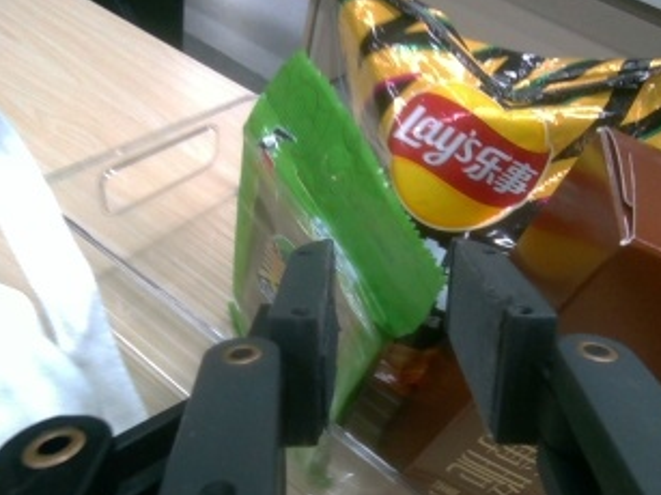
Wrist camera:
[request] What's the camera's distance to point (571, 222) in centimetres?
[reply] Around 9.0 centimetres
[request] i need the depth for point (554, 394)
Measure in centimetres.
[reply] Around 6.7 centimetres
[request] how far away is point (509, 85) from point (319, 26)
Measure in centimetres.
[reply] Around 154.0 centimetres
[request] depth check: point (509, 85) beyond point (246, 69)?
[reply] No
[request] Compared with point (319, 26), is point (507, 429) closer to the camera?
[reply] Yes
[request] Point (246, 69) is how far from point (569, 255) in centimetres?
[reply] Around 180.8 centimetres
